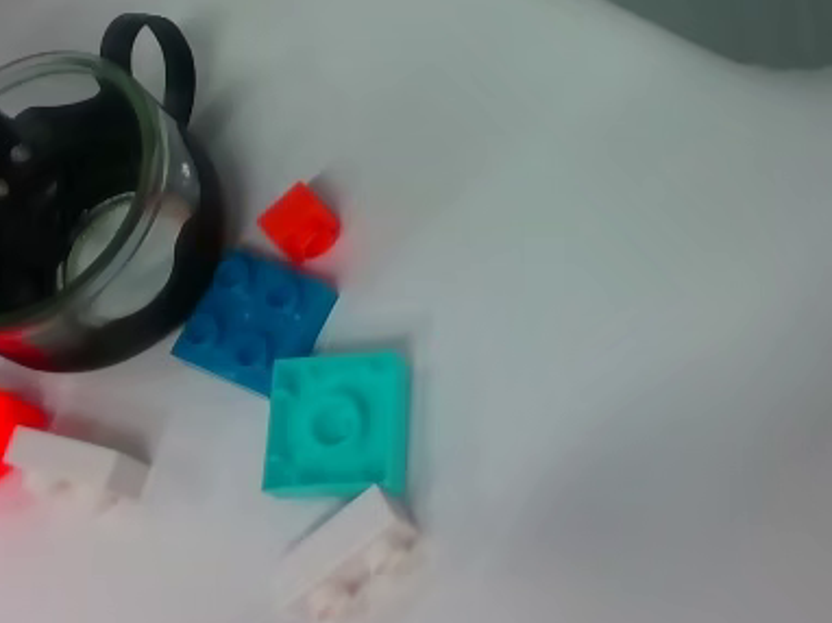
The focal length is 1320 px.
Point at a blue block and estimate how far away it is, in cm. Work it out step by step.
Position in the image: (262, 312)
Opposite edges: (228, 377), (284, 266)
Span in the image = √((284 − 228)² + (377 − 266)²) = 124 px
Physical span ≈ 3.0 cm
Distance = focal length × physical span / span in the image = 1320 × 3.0 / 124 = 31.9 cm
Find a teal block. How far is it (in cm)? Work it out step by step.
Position in the image: (340, 406)
Opposite edges: (268, 425), (408, 425)
Span in the image = 408 − 268 = 140 px
Physical span ≈ 3.4 cm
Distance = focal length × physical span / span in the image = 1320 × 3.4 / 140 = 32.1 cm
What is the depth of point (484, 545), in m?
0.294
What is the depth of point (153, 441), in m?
0.334
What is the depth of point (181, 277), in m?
0.329
